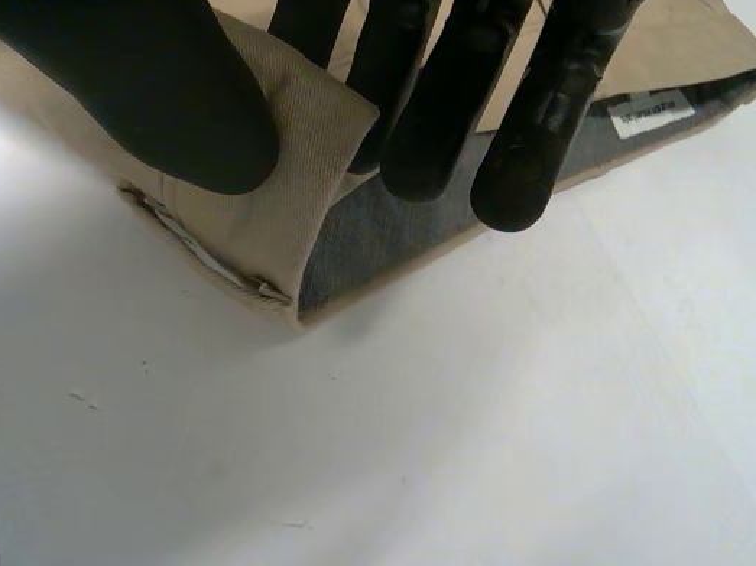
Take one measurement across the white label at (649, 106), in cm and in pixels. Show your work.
Real size ≈ 2.0 cm
Edges: (645, 94), (657, 128)
Size in the image = √((657 − 645)² + (128 − 94)²) = 36 px
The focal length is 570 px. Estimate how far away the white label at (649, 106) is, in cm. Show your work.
Distance = focal length × real size ÷ size in the image = 570 × 2.0 ÷ 36 = 31.7 cm
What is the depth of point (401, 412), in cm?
17.3
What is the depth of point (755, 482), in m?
0.23
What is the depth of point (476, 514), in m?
0.17
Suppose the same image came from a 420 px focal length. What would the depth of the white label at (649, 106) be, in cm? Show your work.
Distance = focal length × real size ÷ size in the image = 420 × 2.0 ÷ 36 = 23.3 cm
